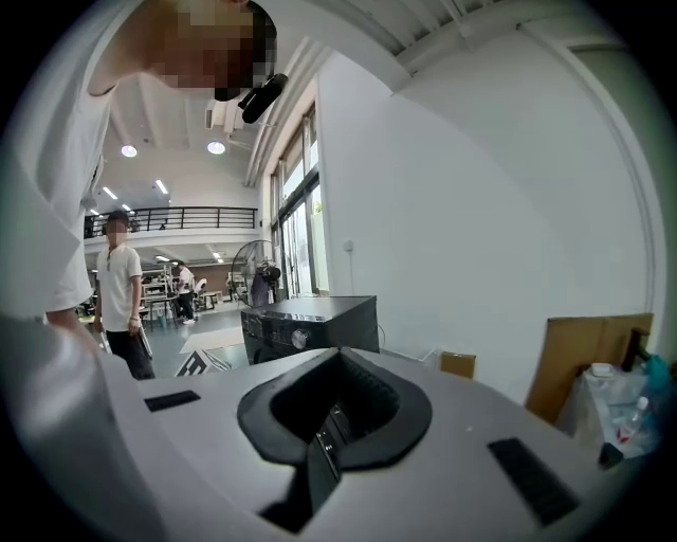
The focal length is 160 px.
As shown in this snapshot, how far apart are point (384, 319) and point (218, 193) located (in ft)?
20.632

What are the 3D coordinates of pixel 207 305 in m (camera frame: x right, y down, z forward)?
(-4.962, 1.346, 4.897)

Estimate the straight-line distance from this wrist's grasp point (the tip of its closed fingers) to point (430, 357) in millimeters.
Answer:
920

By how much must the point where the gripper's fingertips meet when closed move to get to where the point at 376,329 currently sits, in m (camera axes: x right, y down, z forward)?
(0.209, 0.291, 0.762)

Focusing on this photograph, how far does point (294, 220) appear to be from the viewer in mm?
3269

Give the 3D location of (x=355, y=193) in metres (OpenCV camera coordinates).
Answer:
(0.135, -0.669, 1.321)

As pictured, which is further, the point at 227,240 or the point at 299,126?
the point at 227,240

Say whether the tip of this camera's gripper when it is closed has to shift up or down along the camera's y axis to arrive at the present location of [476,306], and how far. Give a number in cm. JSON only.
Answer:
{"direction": "down", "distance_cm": 13.7}

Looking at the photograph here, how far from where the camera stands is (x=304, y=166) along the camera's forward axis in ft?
8.698

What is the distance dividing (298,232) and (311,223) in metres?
0.584

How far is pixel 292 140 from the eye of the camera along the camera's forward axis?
3.449 metres

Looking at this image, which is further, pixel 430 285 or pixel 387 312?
pixel 387 312

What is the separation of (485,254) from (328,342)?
0.816m

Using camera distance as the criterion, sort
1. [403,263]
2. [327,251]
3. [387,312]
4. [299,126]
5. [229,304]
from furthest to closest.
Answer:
[229,304]
[299,126]
[327,251]
[387,312]
[403,263]

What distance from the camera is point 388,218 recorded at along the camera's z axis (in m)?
1.078

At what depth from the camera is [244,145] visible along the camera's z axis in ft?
12.440

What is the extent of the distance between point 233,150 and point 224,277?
15.379 ft

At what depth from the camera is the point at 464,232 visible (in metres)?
0.694

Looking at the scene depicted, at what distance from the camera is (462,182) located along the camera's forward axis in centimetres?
66.0

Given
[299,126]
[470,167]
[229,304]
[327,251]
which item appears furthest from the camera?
[229,304]

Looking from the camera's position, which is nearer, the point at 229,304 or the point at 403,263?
the point at 403,263

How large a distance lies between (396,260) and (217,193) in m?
6.201

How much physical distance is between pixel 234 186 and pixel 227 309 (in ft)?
14.314

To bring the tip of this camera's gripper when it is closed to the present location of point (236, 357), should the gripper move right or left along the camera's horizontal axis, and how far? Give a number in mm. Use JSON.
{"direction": "left", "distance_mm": 1357}

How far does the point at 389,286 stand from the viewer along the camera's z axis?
3.672 ft

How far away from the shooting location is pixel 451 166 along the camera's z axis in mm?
690

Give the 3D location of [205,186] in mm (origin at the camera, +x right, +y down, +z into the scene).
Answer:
(-4572, -2803, 4103)
